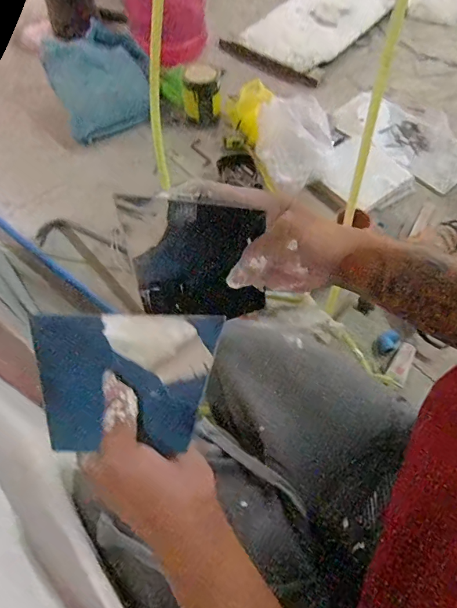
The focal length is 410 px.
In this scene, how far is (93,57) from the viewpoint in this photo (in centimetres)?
107.4

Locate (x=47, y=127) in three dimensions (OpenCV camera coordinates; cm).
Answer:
(-50.4, -49.3, 114.6)

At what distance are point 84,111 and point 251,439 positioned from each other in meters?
0.99

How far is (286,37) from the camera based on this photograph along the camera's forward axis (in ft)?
4.18

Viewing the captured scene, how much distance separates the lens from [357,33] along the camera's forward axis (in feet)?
4.27

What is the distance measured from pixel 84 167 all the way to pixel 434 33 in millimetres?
1178

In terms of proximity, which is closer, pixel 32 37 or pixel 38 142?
pixel 38 142

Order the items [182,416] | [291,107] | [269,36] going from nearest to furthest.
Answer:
[182,416] < [291,107] < [269,36]

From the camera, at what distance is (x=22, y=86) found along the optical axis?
1214 millimetres

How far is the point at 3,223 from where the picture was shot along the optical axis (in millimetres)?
966

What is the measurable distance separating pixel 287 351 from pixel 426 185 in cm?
72.7

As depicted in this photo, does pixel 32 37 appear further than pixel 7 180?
Yes

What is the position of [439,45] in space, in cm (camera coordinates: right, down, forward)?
(66.2, -81.3, 128.9)

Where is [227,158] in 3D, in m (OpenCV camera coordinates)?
(-0.002, -0.374, 1.054)

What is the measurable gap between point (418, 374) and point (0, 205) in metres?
1.01

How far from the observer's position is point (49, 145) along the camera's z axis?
1111 mm

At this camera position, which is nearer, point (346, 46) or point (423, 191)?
point (423, 191)

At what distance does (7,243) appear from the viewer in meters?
0.93

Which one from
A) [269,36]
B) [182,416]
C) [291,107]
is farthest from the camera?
[269,36]

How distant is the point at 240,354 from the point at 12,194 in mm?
801

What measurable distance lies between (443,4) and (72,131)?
126.7 centimetres

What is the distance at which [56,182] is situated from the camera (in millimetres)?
1048

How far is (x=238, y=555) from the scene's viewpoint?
285 mm
